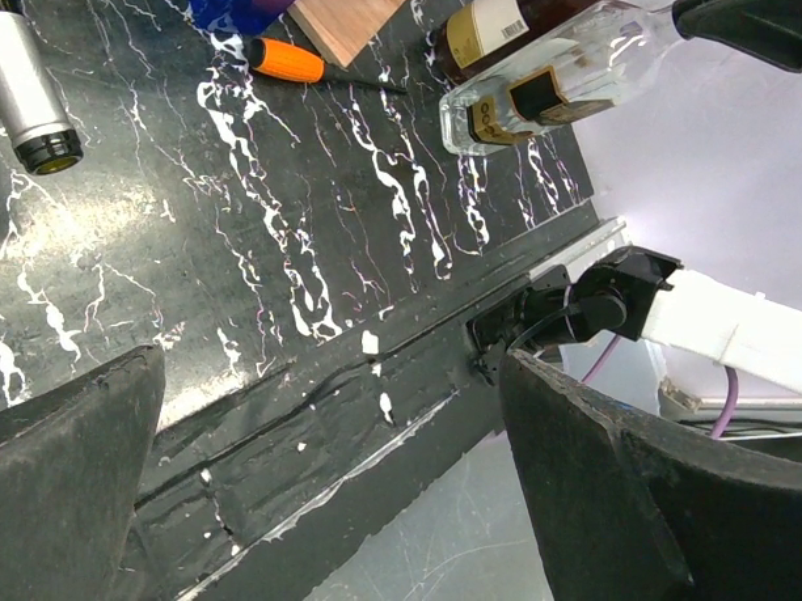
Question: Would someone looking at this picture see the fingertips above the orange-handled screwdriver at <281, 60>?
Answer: No.

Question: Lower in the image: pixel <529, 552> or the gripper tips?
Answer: Pixel <529, 552> is lower in the image.

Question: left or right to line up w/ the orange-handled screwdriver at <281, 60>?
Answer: I'm going with left.

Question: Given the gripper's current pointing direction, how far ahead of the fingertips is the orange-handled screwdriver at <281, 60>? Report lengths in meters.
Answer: Estimated 0.33 meters.

